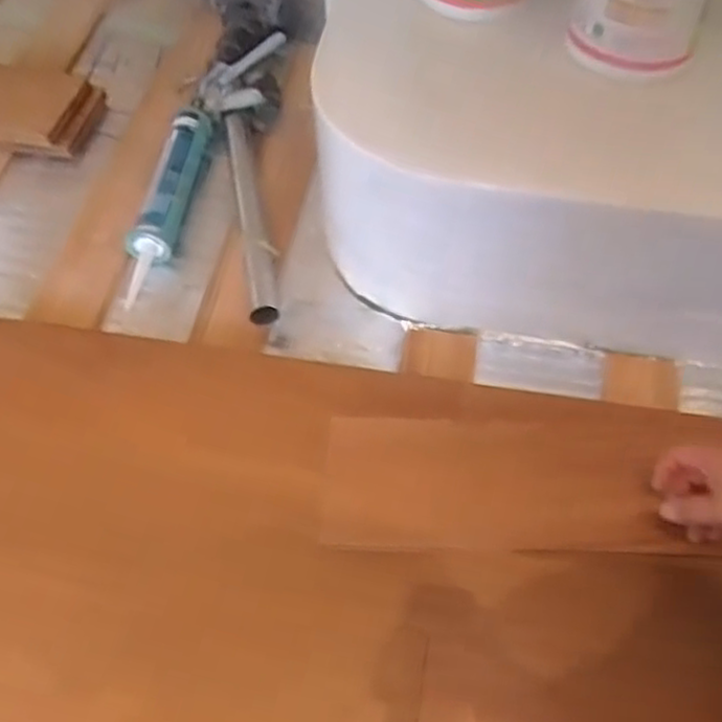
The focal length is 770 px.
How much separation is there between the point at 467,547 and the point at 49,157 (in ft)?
2.62

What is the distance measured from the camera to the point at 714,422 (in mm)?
814

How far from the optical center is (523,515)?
2.429ft

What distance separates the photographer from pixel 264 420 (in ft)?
2.68

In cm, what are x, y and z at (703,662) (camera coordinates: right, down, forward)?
(30.2, 26.6, 66.2)

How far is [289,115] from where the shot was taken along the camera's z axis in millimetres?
1121

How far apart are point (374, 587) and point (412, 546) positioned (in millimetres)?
51

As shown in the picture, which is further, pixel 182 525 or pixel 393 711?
pixel 182 525

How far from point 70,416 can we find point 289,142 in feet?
1.67

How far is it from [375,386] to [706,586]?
1.244 ft

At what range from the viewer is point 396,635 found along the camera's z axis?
0.69 metres

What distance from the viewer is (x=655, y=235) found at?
0.74m

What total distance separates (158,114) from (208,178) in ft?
0.59

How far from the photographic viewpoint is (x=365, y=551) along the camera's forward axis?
28.36 inches

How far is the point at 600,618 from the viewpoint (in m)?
0.69

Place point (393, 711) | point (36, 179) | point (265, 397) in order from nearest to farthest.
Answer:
1. point (393, 711)
2. point (265, 397)
3. point (36, 179)

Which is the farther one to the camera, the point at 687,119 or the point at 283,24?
the point at 283,24

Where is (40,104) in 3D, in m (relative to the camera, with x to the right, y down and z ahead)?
(-0.423, -0.342, 1.060)

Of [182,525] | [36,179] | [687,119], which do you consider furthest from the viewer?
[36,179]

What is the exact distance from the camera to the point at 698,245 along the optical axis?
741 mm

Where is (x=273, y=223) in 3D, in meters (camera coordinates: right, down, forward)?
(-0.109, -0.175, 0.990)

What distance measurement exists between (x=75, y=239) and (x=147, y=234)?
0.520 feet

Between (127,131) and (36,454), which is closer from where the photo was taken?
(36,454)
